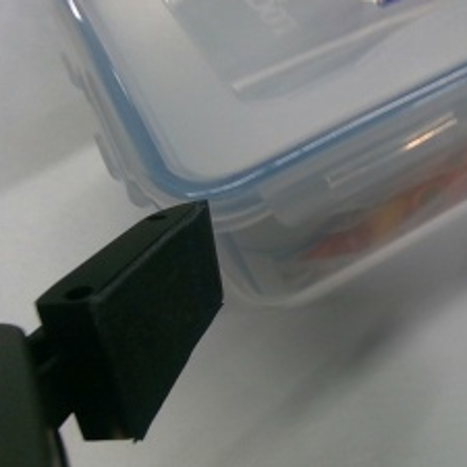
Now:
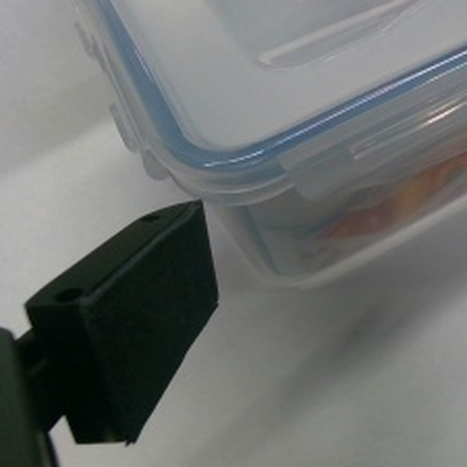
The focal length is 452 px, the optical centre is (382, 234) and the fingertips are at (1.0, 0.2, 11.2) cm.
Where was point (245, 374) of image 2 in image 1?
[235, 393]
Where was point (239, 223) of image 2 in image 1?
[222, 247]
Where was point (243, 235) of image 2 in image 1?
[226, 258]
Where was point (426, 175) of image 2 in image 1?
[401, 197]
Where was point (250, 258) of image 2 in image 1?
[233, 279]
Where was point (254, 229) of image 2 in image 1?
[236, 252]
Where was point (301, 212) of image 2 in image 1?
[281, 237]
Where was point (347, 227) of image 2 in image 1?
[326, 248]
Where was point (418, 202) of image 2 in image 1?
[395, 222]
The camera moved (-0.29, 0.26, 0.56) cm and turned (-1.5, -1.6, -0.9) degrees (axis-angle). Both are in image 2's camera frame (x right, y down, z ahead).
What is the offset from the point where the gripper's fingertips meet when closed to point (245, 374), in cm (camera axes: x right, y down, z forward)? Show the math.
In image 1: (235, 393)
Lens distortion: small
With the camera's turn undone = (235, 393) rotated by (1.5, 1.6, 0.9) degrees = (248, 376)
Disparity in x = 248 - 245 = 3 px, too small to triangulate
Estimated depth ~ 13.4 cm
Right of the camera = (x - centre x) * depth / focal length = (245 - 382) * 13.4 / 452 = -4.1 cm
Down from the camera = (y - centre y) * depth / focal length = (374 - 234) * 13.4 / 452 = 4.2 cm
Offset = (right, down, depth) - fingertips = (-4.1, 4.2, 13.4) - (1.0, 0.2, 11.2) = (-5.1, 4.0, 2.2) cm
Between the fingers? no
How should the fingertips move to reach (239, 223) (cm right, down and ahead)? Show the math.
In image 1: (222, 247)
Lens distortion: small
With the camera's turn undone = (222, 247) rotated by (1.5, 1.6, 0.9) degrees = (236, 233)
Disparity in y = 233 - 223 = 10 px
Pixels from centre = 233 - 234 = -1 px
Depth = (focal length * move down - pixels from centre * move ahead) / disparity = (452 * 0.26 - (-1) * 0.56) / 10 = (117.52 - (-0.56)) / 10 = 118.08 / 10 = 11.8 cm
Right of the camera = (x - centre x) * depth / focal length = (239 - 382) * 11.8 / 452 = -3.7 cm
Down from the camera = (y - centre y) * depth / focal length = (223 - 234) * 11.8 / 452 = -0.3 cm
Offset = (right, down, depth) - fingertips = (-3.7, -0.3, 11.8) - (1.0, 0.2, 11.2) = (-4.7, -0.5, 0.6) cm
Between the fingers? maybe
